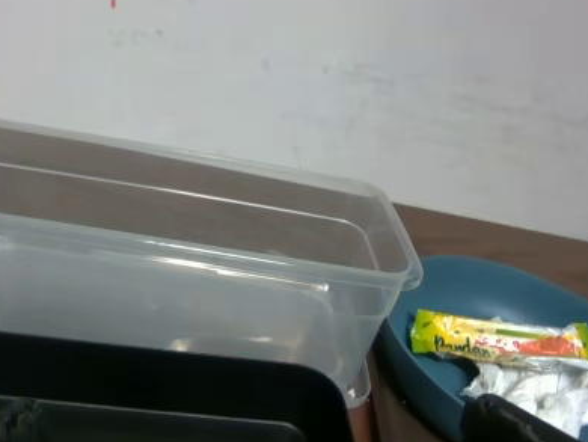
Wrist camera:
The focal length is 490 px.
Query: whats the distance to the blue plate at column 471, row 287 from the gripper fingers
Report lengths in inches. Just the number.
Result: 14.7
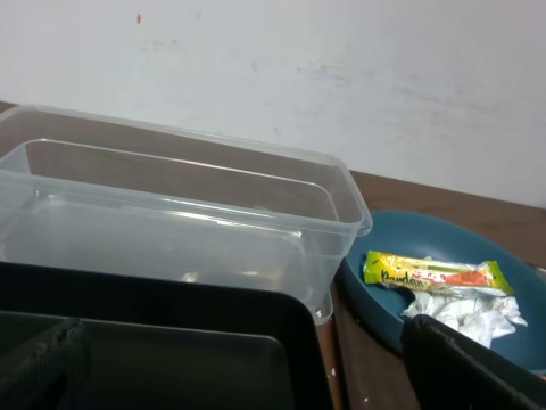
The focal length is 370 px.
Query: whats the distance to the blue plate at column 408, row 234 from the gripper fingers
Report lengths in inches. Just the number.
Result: 14.7
